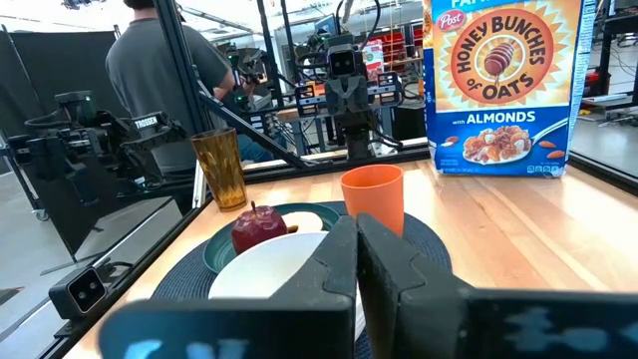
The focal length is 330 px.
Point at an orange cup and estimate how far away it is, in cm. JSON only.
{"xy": [382, 195], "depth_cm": 36.5}
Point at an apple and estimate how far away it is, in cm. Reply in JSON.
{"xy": [260, 224], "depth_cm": 38.3}
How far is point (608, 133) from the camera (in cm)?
298.7
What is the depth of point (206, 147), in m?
0.63
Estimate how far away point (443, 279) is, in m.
0.06
